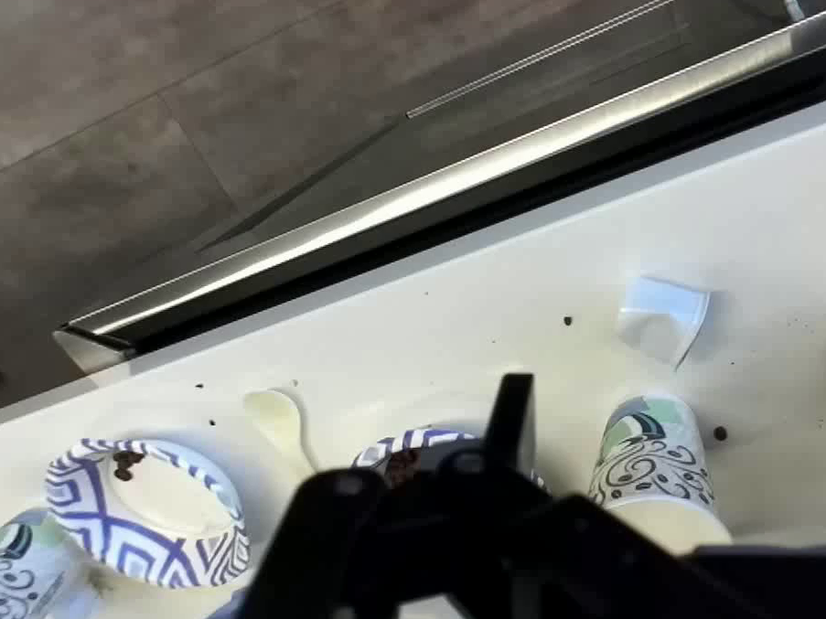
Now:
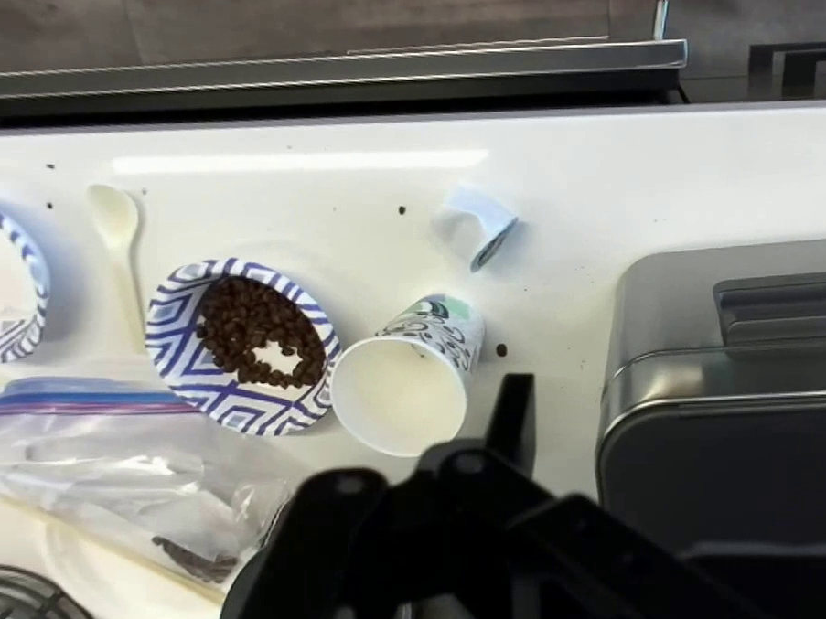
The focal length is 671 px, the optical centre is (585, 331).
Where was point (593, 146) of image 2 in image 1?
[778, 180]
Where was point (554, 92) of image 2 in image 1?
[696, 122]
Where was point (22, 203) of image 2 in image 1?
[186, 427]
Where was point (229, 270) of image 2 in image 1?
[408, 444]
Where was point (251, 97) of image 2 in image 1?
[364, 243]
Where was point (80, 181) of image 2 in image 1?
[234, 393]
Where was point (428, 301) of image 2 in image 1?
[630, 414]
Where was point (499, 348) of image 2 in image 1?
[718, 433]
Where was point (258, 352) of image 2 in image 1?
hidden
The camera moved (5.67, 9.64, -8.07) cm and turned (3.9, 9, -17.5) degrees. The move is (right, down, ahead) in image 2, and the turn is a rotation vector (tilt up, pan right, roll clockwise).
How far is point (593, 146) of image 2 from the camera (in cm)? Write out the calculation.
Same point in image 1: (778, 180)
Lens distortion: small
Corrected for the turn = (778, 180) rotated by (-3.9, -9, 17.5) degrees = (696, 277)
Shift in y = 277 - 146 = 131 px
Pixels from centre = 277 - 331 = -54 px
Depth = (focal length · move down - pixels from centre · move ahead) / shift = (671 · 9.64 - (-54) · (-8.07)) / 131 = (6468.44 - 435.78) / 131 = 6032.66 / 131 = 46.1 cm
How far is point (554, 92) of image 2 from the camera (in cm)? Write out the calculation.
Same point in image 1: (696, 122)
Lens distortion: small
Corrected for the turn = (696, 122) rotated by (-3.9, -9, 17.5) degrees = (639, 200)
Shift in y = 200 - 92 = 108 px
Pixels from centre = 200 - 331 = -131 px
Depth = (focal length · move down - pixels from centre · move ahead) / shift = (671 · 9.64 - (-131) · (-8.07)) / 108 = (6468.44 - 1057.17) / 108 = 5411.27 / 108 = 50.1 cm
